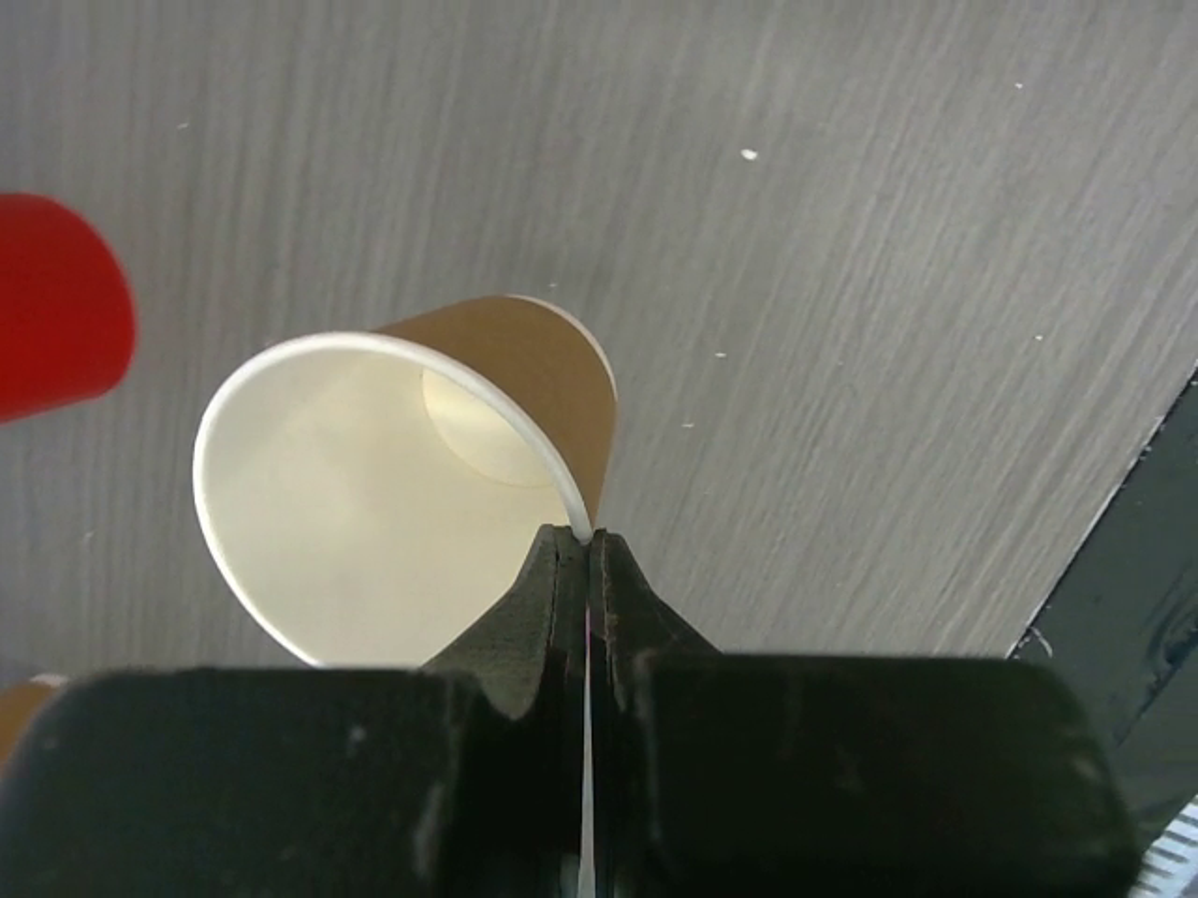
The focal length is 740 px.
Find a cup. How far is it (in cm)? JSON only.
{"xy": [68, 328], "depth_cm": 33.3}
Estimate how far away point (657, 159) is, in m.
0.29
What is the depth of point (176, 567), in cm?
41.6
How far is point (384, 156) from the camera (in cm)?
31.7
